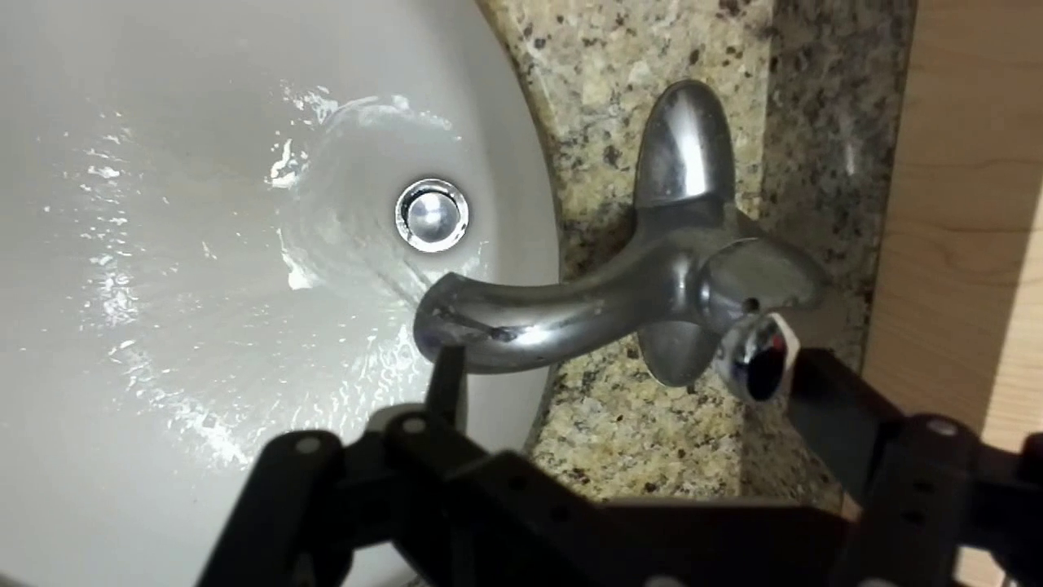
**If the two objects were slid sideways until they lined up along the camera's line of sight, which would block the other from view, the shiny silver curved-spout metal tap or the round metal drain?**
the shiny silver curved-spout metal tap

**If a strip of tape covers one side edge of the picture far enough to hide the round metal drain but not the shiny silver curved-spout metal tap, which edge is it on: left or right?**
left

**Scanning sideways across the image, starting from which edge, right or left, would the shiny silver curved-spout metal tap turn up later?**
left

